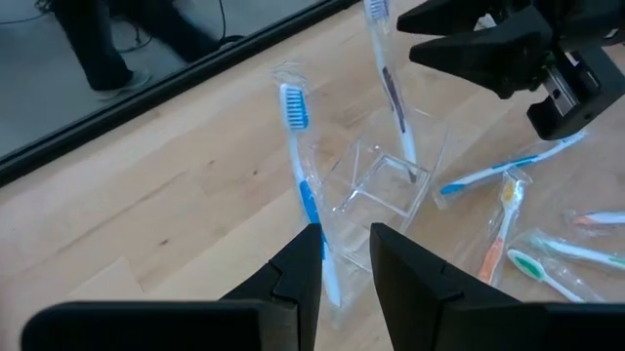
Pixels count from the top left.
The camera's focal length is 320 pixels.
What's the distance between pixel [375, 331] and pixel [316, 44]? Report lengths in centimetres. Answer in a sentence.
The segment joining pixel [375, 331] and pixel [316, 44] has a length of 38.0cm.
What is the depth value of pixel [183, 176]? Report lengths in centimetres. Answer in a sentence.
Seen from the camera, pixel [183, 176] lies at a depth of 33.7cm.
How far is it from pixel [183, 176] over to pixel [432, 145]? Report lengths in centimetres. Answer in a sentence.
In the real scene, pixel [183, 176] and pixel [432, 145] are separated by 27.4cm, point to point.
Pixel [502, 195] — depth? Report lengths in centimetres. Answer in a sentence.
The image puts pixel [502, 195] at a depth of 31.7cm.
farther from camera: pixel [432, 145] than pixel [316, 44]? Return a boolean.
false
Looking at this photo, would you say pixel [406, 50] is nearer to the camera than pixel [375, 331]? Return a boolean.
false
